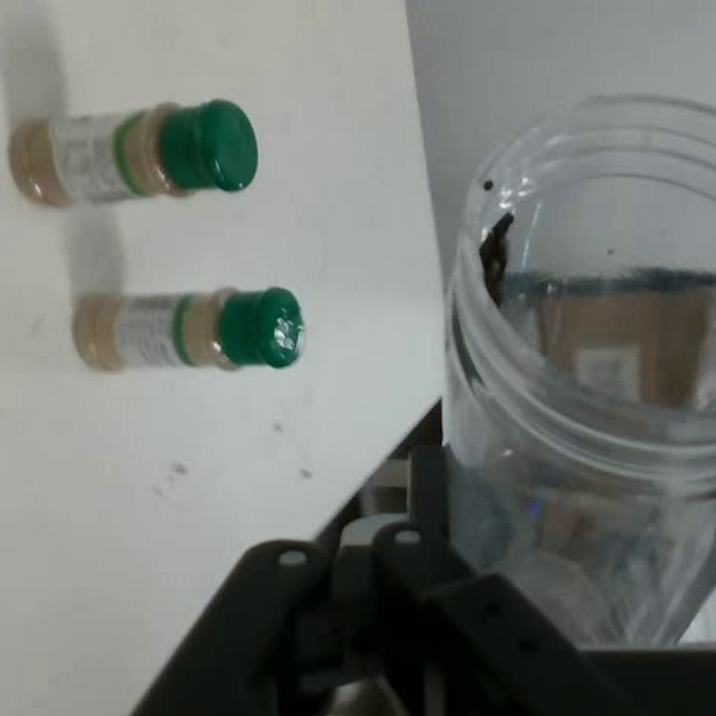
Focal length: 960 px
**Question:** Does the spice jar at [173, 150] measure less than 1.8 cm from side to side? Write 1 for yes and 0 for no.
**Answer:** 0

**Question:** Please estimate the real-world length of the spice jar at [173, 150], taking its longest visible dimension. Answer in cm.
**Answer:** 10.7

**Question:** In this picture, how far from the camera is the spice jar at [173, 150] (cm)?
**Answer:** 38.3

